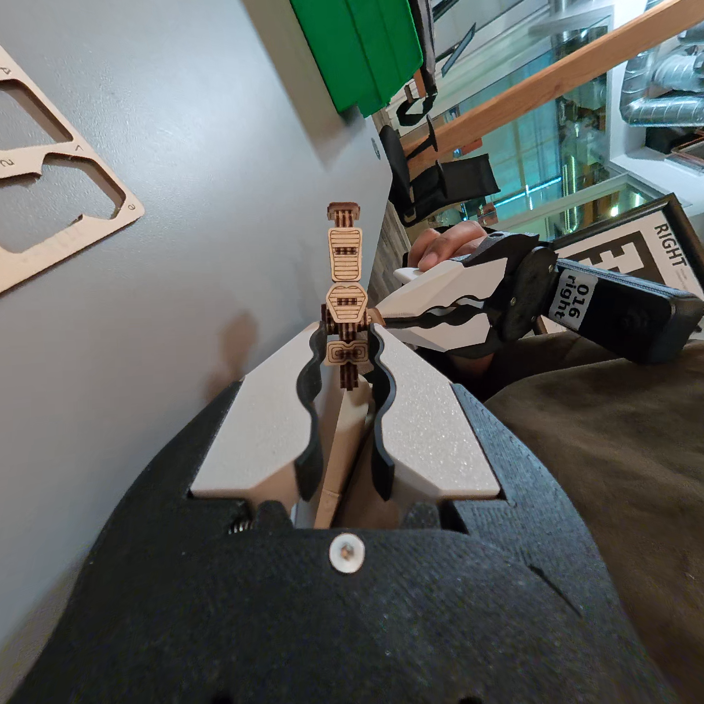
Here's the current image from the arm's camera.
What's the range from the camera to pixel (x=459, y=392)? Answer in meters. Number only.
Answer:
0.090
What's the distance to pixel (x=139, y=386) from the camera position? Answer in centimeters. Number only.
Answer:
9.3
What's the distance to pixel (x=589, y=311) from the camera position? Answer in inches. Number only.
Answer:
7.9
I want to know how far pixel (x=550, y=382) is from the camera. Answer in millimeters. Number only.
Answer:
319
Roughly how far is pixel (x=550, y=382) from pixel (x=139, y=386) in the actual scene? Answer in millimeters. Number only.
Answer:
362
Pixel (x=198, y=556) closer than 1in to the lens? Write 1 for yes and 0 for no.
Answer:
0
